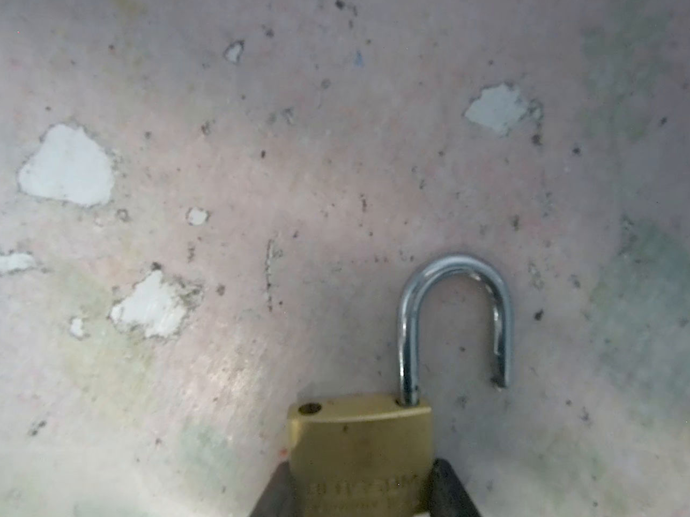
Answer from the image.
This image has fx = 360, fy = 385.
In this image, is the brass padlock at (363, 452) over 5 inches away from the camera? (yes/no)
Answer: no
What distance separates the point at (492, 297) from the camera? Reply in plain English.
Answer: It's 3.5 inches away.
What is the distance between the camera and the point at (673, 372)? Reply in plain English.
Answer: Roughly 3.5 inches.
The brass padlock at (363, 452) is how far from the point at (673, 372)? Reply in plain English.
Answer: I get 3.3 inches.
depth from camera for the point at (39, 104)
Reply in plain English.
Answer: The depth is 3.4 inches.
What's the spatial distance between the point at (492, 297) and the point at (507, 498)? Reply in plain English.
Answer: Around 2.1 inches.
